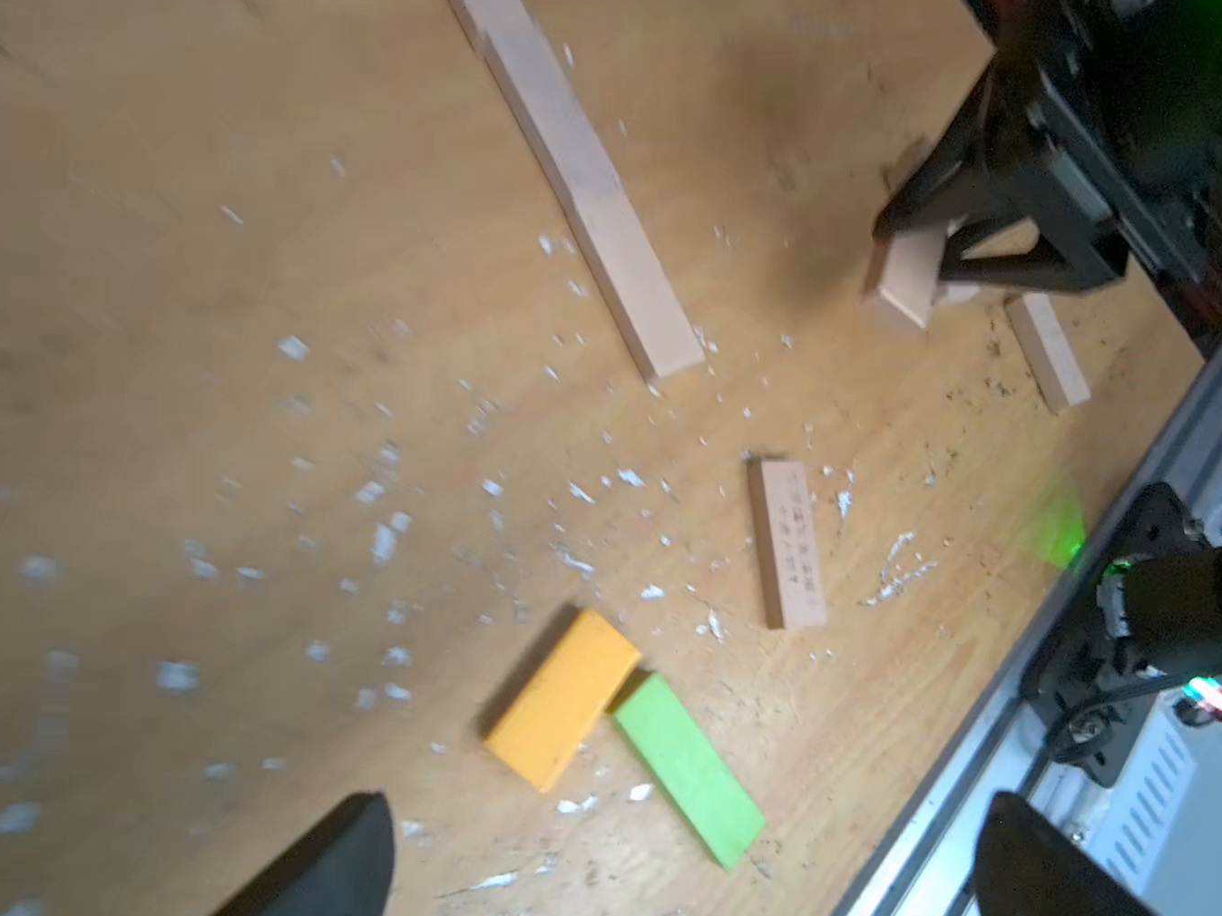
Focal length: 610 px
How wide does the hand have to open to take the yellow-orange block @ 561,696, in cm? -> 3.1
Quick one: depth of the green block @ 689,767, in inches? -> 9.8
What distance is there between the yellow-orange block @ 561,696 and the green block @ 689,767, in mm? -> 60
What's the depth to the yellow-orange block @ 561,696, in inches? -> 9.2
